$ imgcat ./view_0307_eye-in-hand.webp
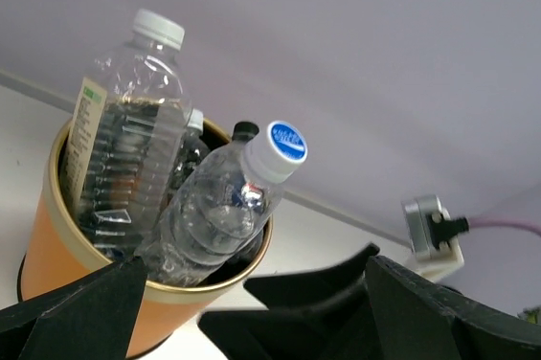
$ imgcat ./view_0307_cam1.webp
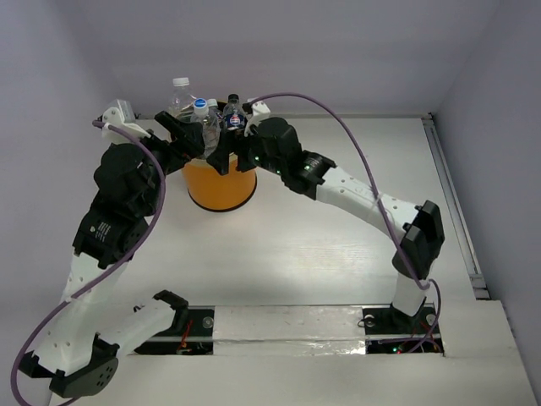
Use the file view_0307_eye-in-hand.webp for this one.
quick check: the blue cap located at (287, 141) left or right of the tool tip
right
